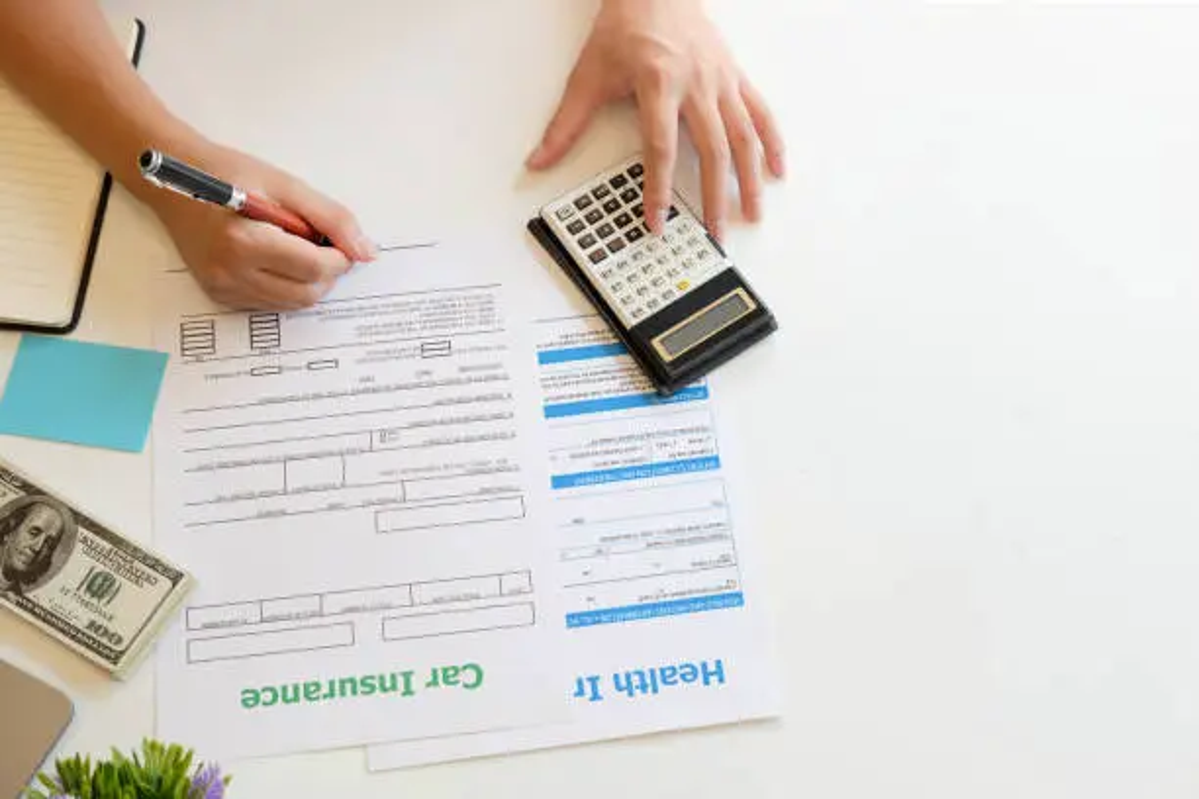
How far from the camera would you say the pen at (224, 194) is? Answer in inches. 31.4 inches
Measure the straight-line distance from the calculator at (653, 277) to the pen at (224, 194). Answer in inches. 8.8 inches
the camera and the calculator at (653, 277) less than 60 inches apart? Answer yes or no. Yes
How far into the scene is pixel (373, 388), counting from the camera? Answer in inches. 32.4 inches
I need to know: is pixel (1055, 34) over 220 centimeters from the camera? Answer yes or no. No
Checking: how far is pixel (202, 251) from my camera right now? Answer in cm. 82.6 centimeters
